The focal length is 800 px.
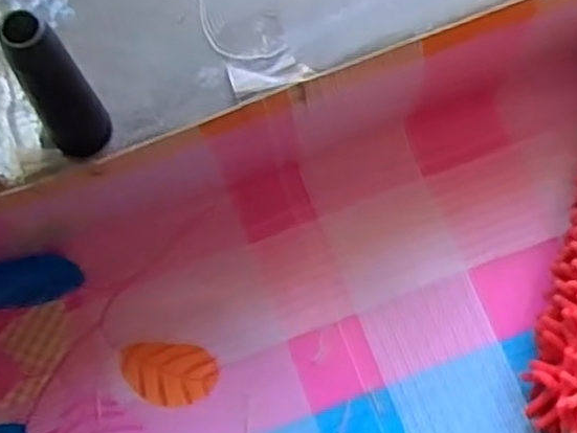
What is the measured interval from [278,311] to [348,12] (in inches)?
9.20

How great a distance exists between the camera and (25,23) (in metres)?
0.365

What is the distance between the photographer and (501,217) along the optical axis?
0.625 m

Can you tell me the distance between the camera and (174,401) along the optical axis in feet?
1.949

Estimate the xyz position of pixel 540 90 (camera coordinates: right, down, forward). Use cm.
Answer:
(20.3, -10.2, 64.0)

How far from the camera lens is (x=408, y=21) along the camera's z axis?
1.636 feet

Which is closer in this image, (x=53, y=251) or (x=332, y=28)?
(x=332, y=28)

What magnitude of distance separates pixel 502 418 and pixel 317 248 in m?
0.184

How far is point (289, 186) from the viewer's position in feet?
2.027

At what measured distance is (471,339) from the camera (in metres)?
0.597

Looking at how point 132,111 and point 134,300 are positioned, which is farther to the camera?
point 134,300

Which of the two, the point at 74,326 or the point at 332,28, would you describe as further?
the point at 74,326

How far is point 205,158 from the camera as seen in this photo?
531 millimetres

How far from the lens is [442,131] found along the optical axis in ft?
2.096

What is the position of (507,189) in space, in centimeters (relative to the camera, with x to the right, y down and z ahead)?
(17.4, -2.1, 63.1)

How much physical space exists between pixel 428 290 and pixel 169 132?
24.9cm

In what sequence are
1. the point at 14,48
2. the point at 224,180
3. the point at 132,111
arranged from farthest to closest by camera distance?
the point at 224,180
the point at 132,111
the point at 14,48

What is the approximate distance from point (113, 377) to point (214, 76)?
9.83 inches

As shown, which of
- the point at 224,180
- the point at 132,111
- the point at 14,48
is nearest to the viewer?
the point at 14,48

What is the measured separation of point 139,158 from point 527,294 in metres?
0.314

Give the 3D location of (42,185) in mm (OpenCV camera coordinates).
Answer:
(-141, -18, 459)

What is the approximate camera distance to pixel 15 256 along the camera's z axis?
587 mm

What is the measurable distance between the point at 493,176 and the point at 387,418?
0.209m
